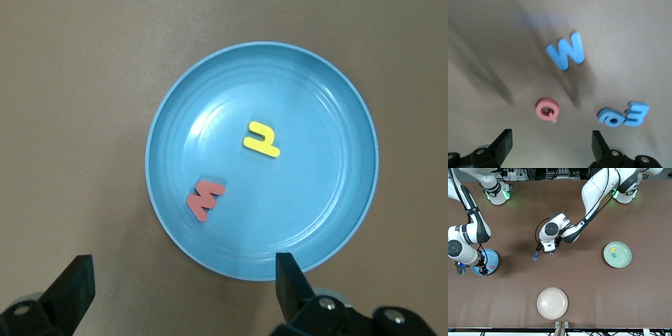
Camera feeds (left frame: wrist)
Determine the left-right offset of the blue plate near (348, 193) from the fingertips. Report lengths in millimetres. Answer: Looks like 138 millimetres to the right.
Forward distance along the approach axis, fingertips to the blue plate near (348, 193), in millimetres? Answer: 109 millimetres.
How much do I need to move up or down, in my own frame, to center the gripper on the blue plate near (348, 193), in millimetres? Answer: It's 4 millimetres up.
